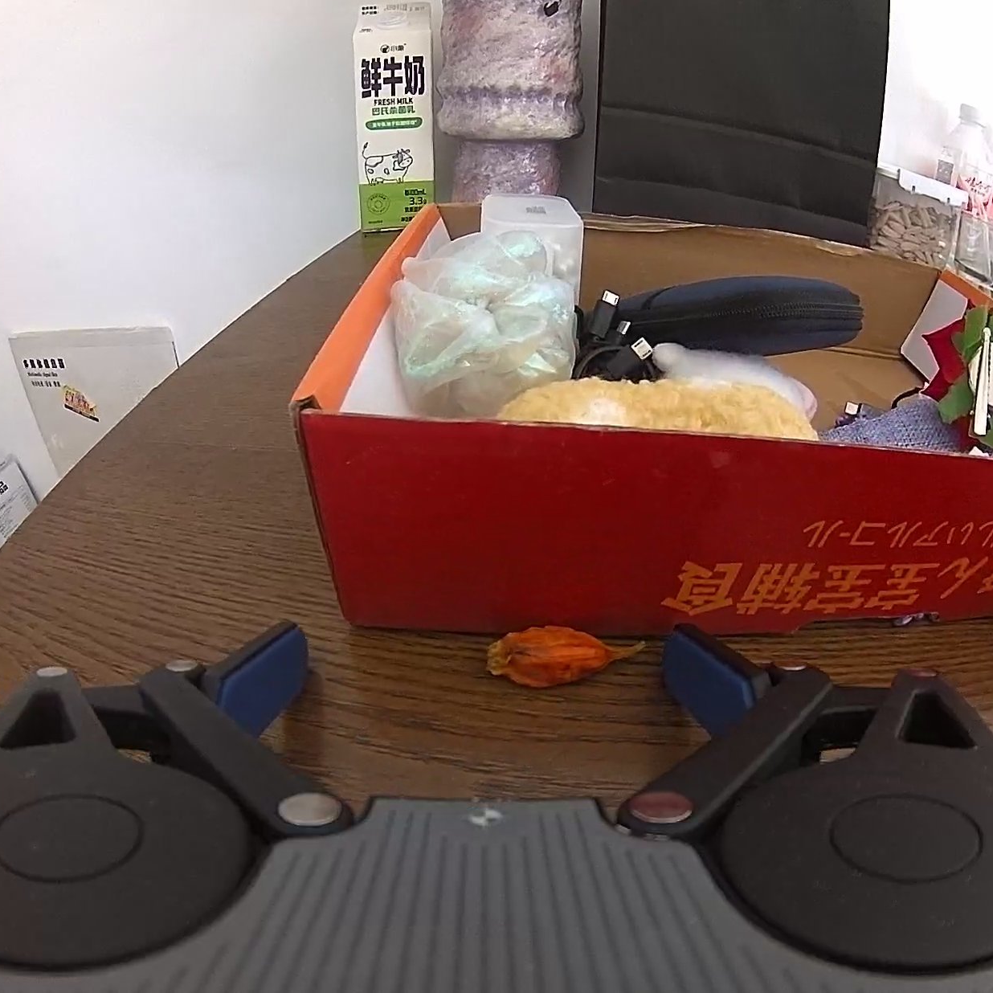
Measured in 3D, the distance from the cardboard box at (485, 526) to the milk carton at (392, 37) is 20.4 inches.
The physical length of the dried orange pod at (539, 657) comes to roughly 1.4 inches.
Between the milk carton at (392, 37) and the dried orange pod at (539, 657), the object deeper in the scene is the milk carton.
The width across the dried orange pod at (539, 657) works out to 0.6 inches.
